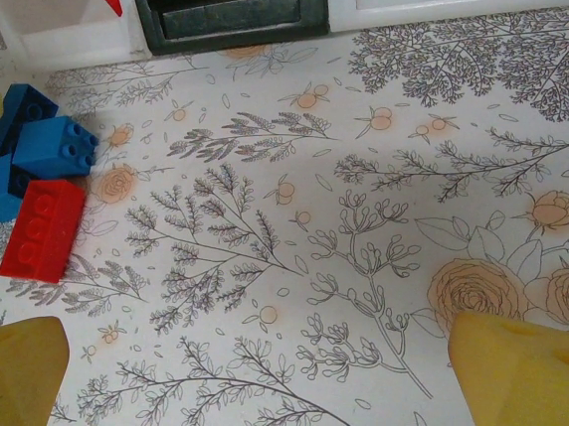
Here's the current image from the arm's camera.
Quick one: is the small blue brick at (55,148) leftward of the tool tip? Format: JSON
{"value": true}
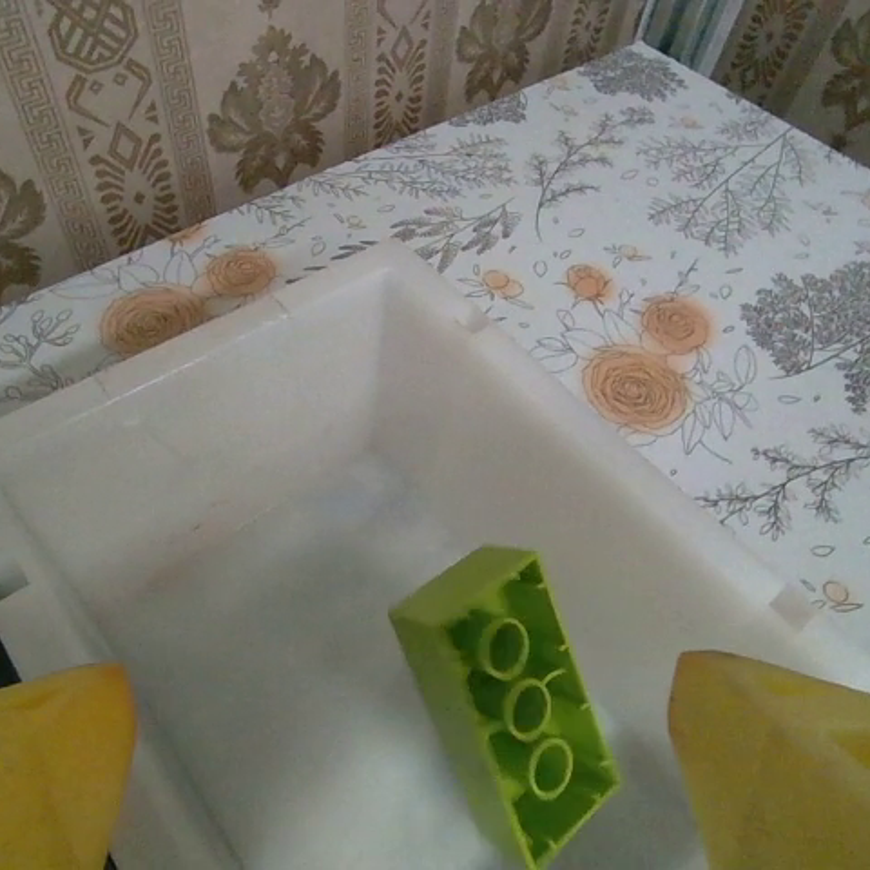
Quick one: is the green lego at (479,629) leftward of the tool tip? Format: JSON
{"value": false}
